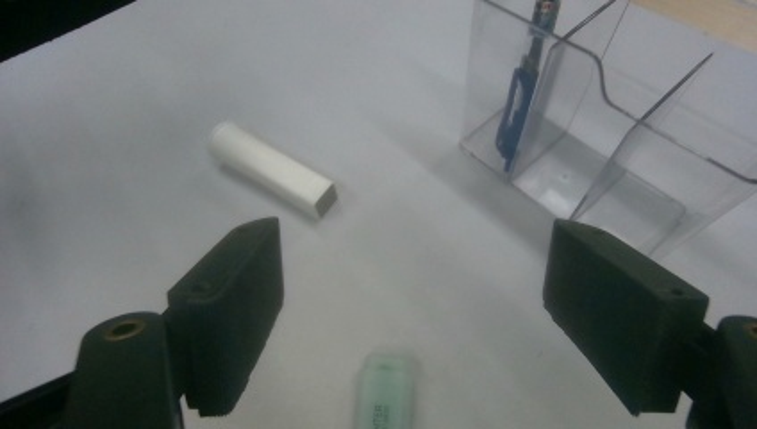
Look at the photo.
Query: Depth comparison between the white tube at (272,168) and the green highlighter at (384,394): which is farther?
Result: white tube
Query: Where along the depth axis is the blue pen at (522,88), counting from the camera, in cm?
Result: 17.7
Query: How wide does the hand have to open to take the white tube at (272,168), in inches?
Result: 0.9
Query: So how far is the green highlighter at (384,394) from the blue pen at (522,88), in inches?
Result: 5.9
